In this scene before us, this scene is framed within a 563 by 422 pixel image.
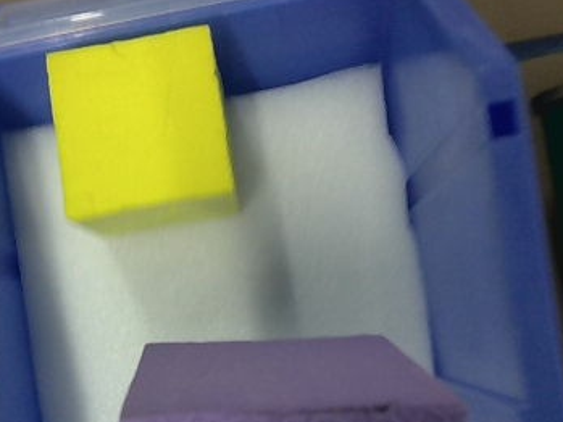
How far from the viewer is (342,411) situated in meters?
0.132

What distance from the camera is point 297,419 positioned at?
0.131 m

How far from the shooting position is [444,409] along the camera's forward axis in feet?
0.436

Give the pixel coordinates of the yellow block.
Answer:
(142, 124)

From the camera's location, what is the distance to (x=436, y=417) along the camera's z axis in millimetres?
133
